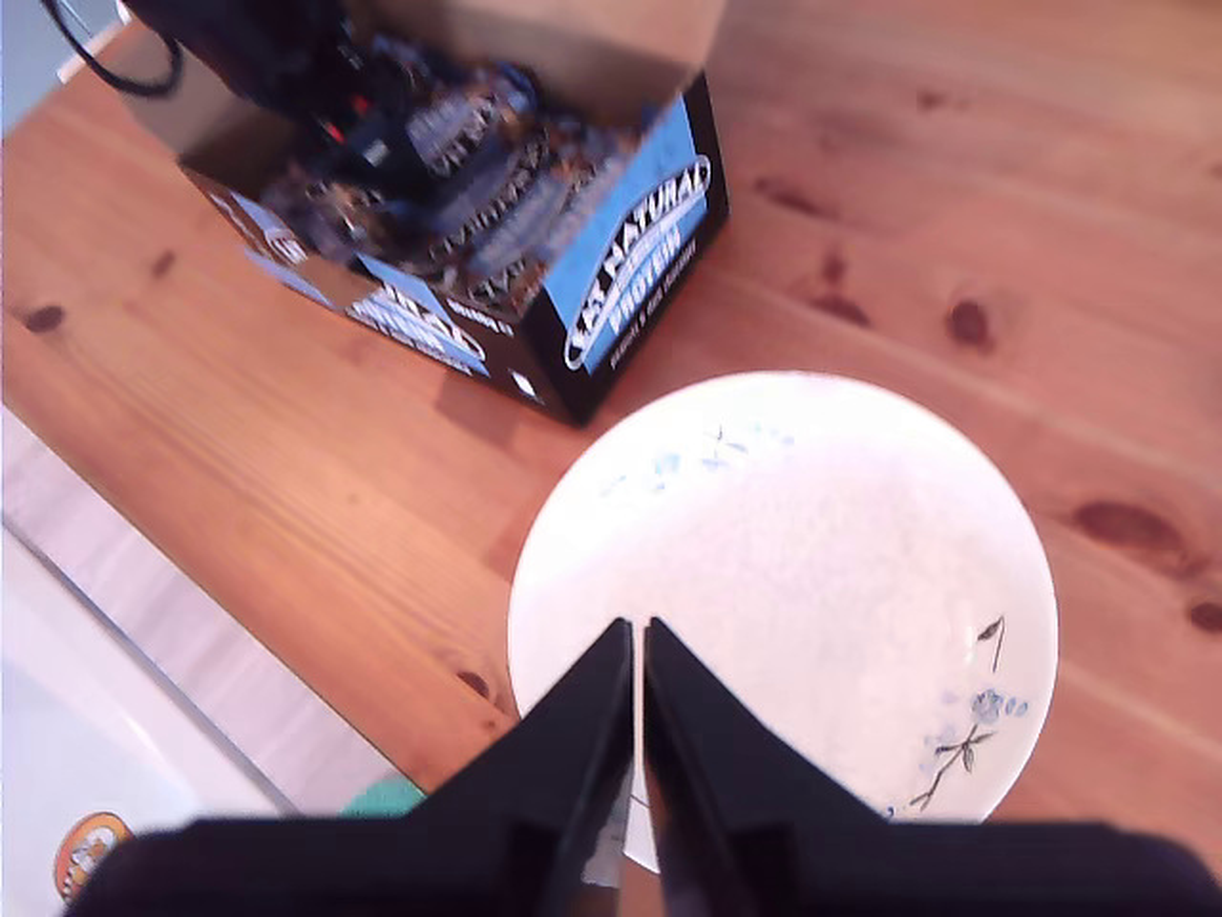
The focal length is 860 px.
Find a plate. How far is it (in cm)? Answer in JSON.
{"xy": [802, 574], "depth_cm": 34.5}
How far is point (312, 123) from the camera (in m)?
0.37
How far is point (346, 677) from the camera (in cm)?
38.5
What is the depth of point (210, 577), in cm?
42.8
